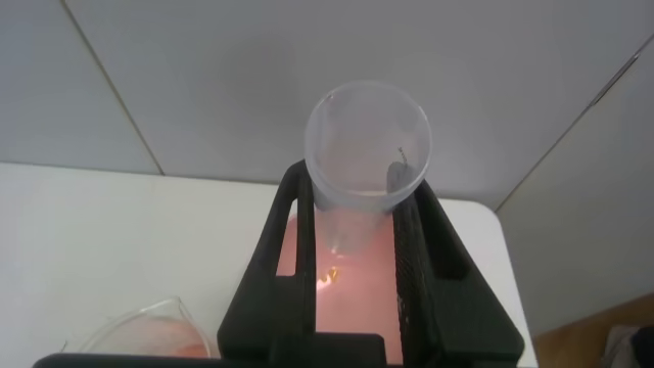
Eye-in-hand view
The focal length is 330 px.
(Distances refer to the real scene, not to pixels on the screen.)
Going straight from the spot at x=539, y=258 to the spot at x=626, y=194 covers 0.18 m.
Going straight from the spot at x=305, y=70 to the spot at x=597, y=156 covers 0.29 m.
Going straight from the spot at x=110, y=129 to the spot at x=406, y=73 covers 0.29 m.
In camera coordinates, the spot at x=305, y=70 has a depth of 0.26 m.
